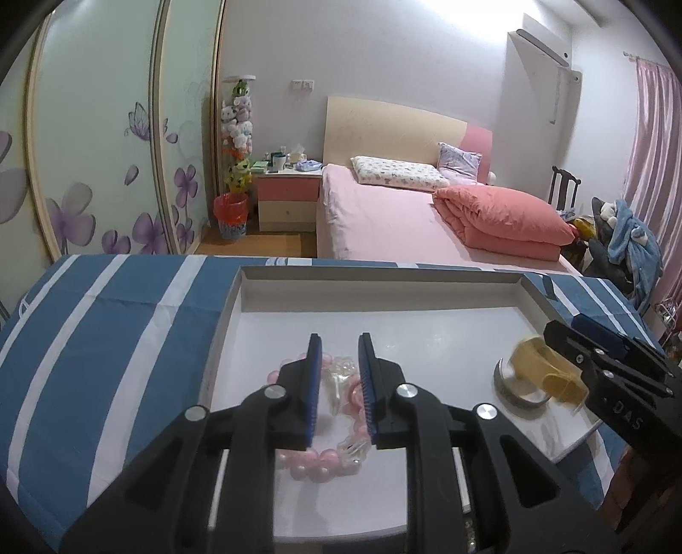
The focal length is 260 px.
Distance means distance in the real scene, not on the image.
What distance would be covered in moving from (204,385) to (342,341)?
0.116 metres

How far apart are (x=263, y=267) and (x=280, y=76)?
2.016 m

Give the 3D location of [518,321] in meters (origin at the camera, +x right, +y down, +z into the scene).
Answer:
(0.205, 0.050, 0.249)

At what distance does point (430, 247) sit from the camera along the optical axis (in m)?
1.036

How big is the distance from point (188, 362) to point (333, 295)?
142mm

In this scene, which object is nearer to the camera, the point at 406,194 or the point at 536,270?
the point at 536,270

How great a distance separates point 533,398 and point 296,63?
2.210 meters

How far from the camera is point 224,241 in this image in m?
1.747

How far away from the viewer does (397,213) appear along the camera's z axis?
1280 millimetres

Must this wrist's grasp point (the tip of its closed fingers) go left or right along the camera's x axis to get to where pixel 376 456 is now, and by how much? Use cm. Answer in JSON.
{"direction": "right", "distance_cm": 2.2}

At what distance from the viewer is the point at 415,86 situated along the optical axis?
1627 mm

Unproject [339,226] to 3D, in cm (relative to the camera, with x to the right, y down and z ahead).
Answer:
(-0.2, -22.5, 112.1)

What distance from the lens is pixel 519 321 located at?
248 millimetres

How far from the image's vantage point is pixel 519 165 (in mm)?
2033

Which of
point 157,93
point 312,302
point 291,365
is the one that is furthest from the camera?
point 157,93

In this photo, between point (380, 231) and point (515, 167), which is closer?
point (380, 231)

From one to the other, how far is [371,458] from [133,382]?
0.185 m

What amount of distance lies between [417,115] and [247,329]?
2.129m

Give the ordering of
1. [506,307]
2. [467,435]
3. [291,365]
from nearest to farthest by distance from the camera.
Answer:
[467,435] < [291,365] < [506,307]

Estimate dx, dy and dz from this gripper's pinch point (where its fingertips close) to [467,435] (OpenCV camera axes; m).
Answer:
(0.039, 0.013, -0.068)

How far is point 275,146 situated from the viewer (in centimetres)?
183.6

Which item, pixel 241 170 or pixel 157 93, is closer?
pixel 157 93

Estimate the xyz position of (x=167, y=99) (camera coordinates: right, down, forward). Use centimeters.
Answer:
(-92.3, -95.2, 92.3)

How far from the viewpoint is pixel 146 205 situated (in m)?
1.014

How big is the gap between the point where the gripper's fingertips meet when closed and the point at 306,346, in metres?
0.080

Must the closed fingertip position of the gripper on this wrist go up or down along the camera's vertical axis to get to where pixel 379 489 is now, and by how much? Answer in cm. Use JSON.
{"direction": "down", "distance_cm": 9.0}

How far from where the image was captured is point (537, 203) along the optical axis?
105.5cm
